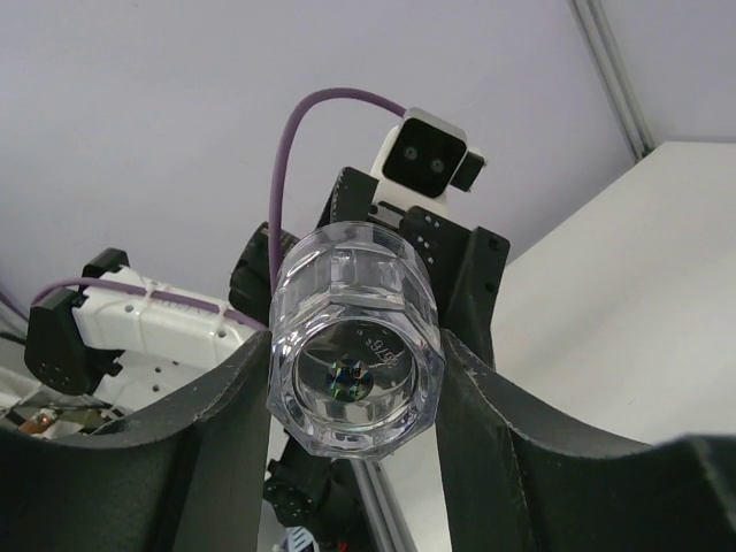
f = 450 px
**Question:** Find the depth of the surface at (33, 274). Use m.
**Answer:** Looks like 0.671 m.

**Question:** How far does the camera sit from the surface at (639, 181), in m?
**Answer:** It's roughly 0.749 m from the lens.

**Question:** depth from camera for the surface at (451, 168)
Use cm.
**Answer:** Somewhere near 27.3 cm.

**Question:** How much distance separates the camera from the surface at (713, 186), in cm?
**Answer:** About 63.1 cm from the camera.

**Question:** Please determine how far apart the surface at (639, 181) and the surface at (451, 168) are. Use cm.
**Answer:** 63.3 cm or so.

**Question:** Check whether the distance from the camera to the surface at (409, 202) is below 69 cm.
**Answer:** Yes.

